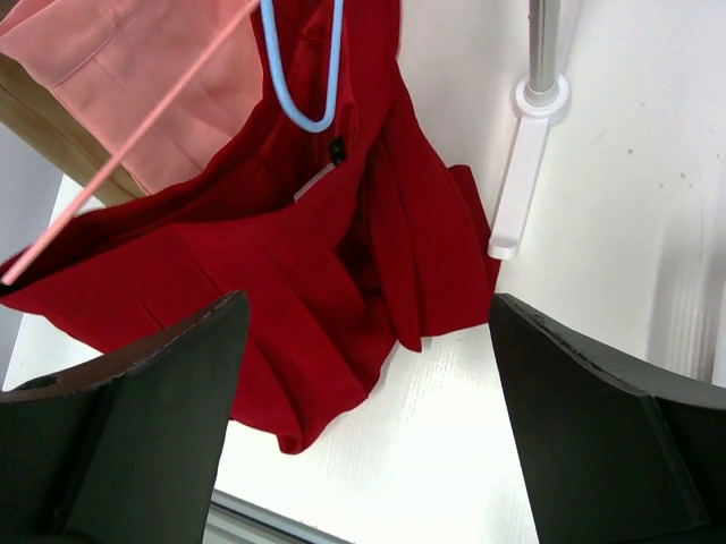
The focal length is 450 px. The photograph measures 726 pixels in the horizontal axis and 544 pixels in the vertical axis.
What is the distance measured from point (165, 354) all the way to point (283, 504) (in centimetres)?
50.4

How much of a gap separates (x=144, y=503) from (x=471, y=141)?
0.53 meters

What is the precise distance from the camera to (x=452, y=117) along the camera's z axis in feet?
1.84

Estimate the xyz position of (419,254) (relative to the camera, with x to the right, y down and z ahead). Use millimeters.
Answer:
(52, -21, 450)

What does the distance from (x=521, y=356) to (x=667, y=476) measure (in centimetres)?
6.2

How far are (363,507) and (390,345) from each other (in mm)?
189

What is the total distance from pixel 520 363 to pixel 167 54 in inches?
17.34

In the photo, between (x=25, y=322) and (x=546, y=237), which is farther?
(x=25, y=322)

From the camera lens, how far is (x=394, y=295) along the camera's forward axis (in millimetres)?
460

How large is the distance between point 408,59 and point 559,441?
0.59 m

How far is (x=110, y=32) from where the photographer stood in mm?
376

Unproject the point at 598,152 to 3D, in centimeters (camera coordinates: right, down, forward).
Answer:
(26.1, -13.9, 49.9)

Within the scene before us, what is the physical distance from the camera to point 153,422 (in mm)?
93

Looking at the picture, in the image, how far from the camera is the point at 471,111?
1.822ft

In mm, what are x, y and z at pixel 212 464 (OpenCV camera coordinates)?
(-46, 56, 129)

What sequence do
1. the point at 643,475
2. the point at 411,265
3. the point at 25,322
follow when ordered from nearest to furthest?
1. the point at 643,475
2. the point at 411,265
3. the point at 25,322

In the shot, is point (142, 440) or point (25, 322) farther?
point (25, 322)

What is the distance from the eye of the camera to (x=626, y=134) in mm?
493

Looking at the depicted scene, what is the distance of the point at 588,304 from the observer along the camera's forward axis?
47.0cm

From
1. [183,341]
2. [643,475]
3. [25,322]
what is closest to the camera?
[643,475]

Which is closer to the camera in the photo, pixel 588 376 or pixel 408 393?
pixel 588 376

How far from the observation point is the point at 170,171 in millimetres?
425

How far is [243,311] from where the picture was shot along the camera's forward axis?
151 mm
